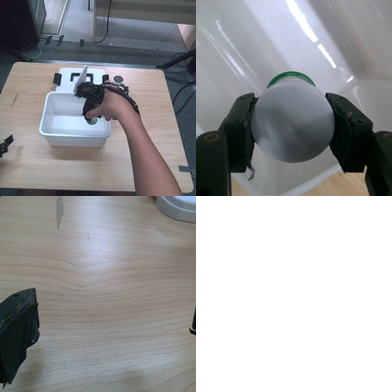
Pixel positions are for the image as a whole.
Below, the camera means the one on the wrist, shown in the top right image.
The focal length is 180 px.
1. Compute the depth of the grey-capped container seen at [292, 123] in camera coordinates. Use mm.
82 mm
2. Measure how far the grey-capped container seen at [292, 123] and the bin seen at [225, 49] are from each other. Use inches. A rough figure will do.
7 in
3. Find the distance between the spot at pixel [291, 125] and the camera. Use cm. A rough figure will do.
8 cm
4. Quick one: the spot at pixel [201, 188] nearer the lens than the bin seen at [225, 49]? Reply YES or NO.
YES
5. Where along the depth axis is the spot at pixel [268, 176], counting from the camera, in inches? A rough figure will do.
6 in
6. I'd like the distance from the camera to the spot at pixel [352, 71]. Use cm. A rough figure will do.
24 cm
